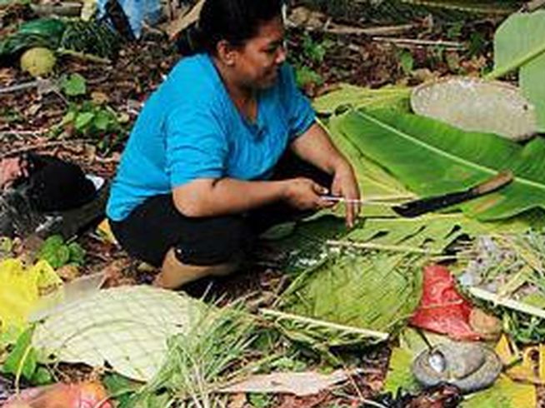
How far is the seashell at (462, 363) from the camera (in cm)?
297.9
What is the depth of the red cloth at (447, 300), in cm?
324.6
